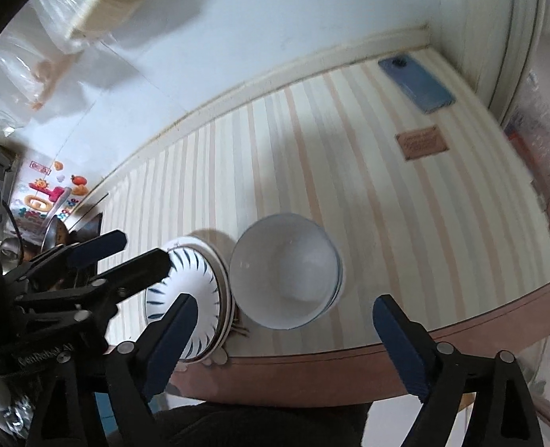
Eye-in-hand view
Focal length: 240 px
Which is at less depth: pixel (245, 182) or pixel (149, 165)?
pixel (245, 182)
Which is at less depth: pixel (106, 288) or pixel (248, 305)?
pixel (106, 288)
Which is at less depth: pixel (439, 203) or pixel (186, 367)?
pixel (439, 203)
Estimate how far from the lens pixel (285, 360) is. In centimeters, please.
29.2
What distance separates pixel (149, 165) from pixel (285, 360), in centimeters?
54.6
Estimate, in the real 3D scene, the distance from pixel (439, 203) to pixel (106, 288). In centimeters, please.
34.2
